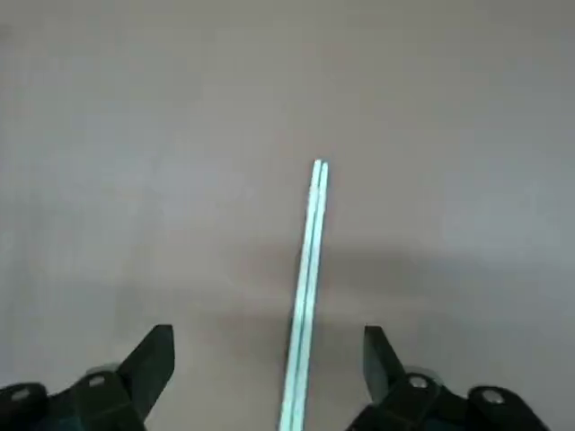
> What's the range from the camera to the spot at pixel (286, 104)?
0.258 metres
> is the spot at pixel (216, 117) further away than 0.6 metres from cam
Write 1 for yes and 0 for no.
0
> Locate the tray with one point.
no tray in view
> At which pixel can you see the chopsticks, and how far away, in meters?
(305, 288), 0.255 metres
